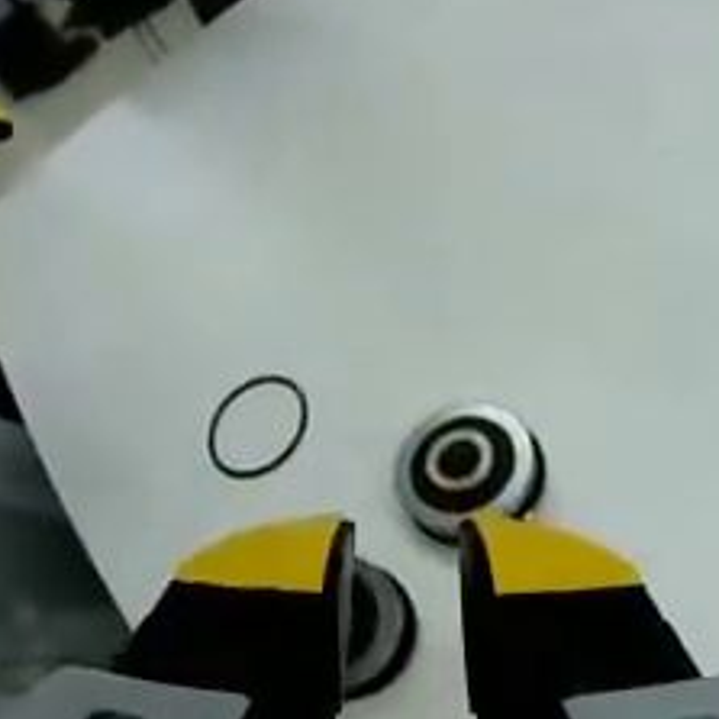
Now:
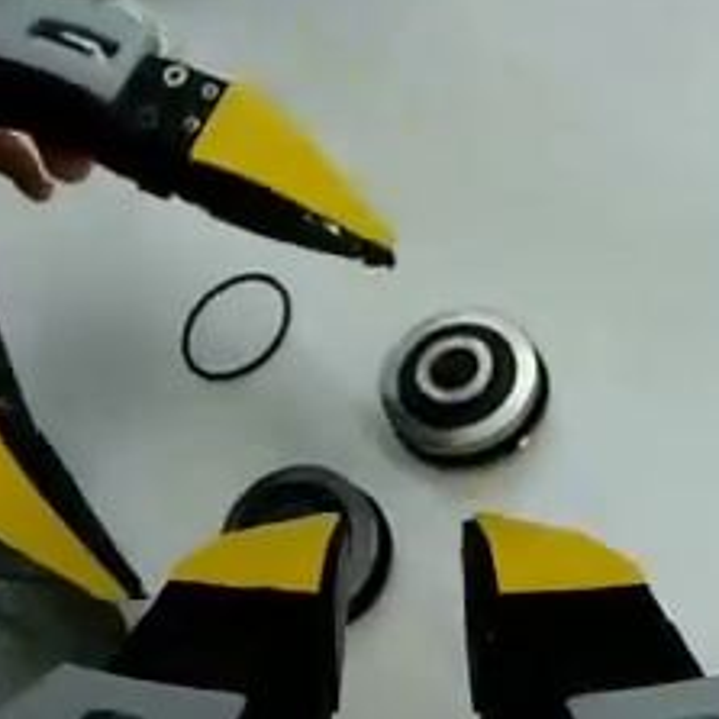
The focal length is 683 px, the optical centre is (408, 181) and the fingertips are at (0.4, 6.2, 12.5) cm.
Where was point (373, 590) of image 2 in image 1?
[396, 658]
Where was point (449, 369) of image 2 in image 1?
[455, 459]
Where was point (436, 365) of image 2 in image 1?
[443, 457]
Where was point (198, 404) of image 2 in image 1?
[227, 501]
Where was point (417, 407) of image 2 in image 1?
[428, 495]
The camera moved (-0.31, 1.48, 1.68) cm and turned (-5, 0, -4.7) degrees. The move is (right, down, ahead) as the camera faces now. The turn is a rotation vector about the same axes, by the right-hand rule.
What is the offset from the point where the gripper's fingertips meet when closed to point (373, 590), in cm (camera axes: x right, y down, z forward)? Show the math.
Match in image 1: (396, 658)
Lens distortion: too large to triangulate
Estimated depth ~ 14.6 cm
Right of the camera ~ -0.9 cm
Down from the camera ~ 10.1 cm
From the fingertips = (right, down, depth) - fingertips = (-0.9, 10.1, 14.6) - (0.4, 6.2, 12.5) = (-1.3, 3.9, 2.1) cm
Would closing now pinch that exact spot? no
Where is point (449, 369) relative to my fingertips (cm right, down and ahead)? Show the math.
Match in image 1: (455, 459)
Lens distortion: too large to triangulate
Estimated depth ~ 17.1 cm
Right of the camera = (x - centre x) * depth / focal length = (449 - 408) * 17.1 / 683 = 1.0 cm
Down from the camera = (y - centre y) * depth / focal length = (369 - 181) * 17.1 / 683 = 4.7 cm
From the fingertips = (right, down, depth) - fingertips = (1.0, 4.7, 17.1) - (0.4, 6.2, 12.5) = (0.6, -1.5, 4.6) cm
Would closing now pinch that exact spot? no
